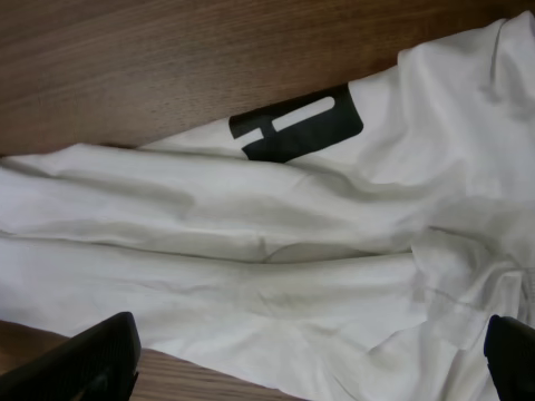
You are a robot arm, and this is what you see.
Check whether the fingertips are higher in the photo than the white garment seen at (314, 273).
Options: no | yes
no

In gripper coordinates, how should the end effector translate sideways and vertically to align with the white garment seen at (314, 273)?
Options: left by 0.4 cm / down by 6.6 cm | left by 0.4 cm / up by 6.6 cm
left by 0.4 cm / down by 6.6 cm

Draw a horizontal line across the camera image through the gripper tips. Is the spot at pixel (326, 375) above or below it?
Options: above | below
below

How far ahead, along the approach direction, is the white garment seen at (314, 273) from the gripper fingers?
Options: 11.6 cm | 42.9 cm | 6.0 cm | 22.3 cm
11.6 cm

